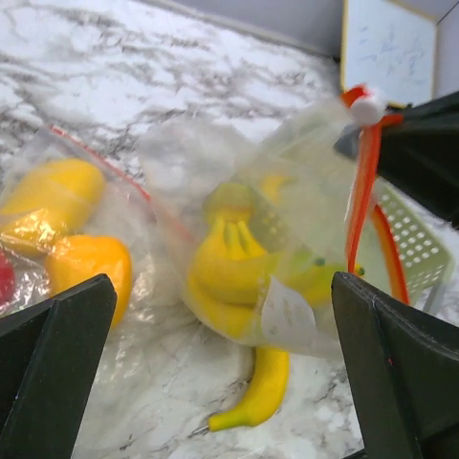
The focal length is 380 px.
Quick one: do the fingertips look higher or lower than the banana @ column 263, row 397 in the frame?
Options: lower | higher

higher

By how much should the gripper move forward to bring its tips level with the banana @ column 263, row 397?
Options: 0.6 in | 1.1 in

1.1 in

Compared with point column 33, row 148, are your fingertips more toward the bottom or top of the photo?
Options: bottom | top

bottom

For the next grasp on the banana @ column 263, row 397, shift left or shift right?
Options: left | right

right

